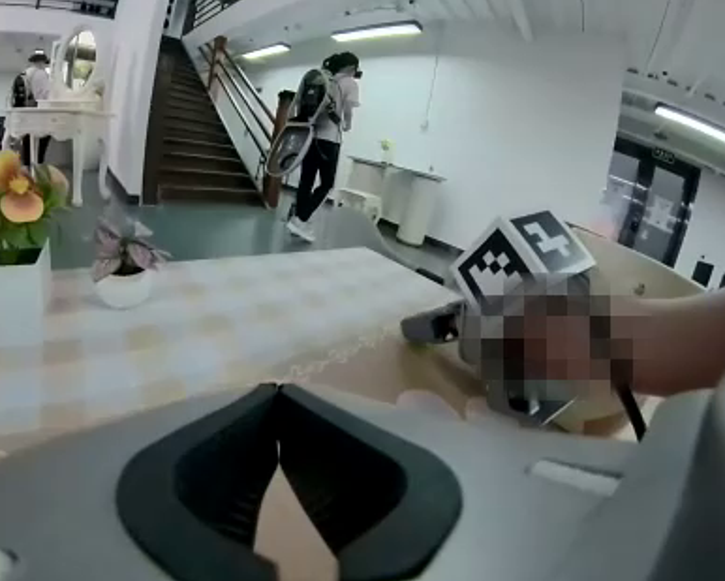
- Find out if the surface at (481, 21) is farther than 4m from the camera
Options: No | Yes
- No
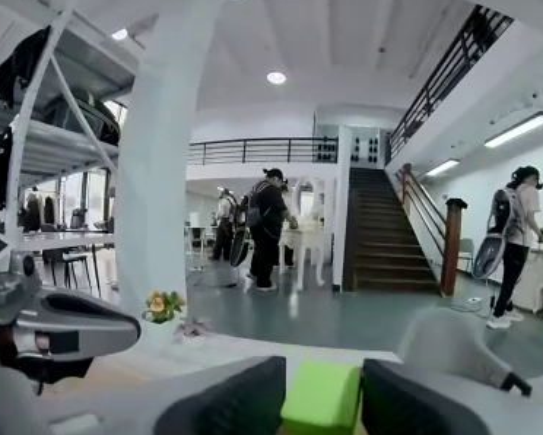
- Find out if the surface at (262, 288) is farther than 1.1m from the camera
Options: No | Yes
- Yes
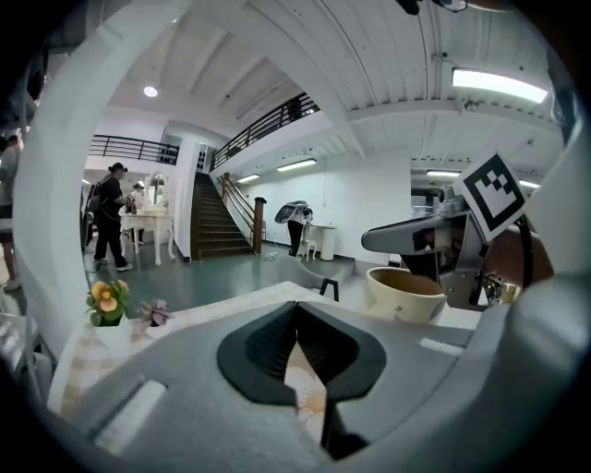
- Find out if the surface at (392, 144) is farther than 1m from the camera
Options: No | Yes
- Yes
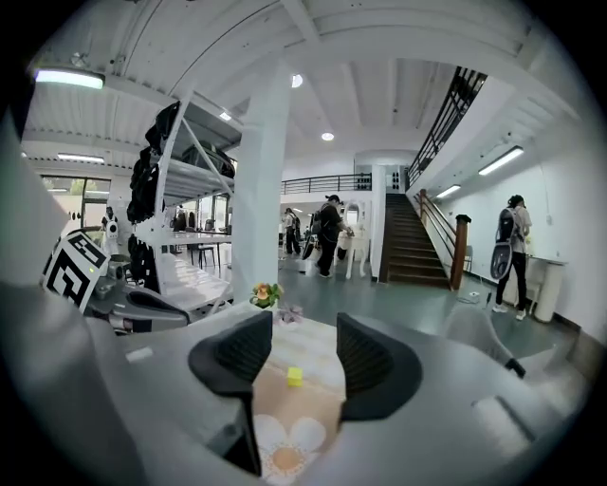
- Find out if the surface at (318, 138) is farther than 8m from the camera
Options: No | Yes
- No
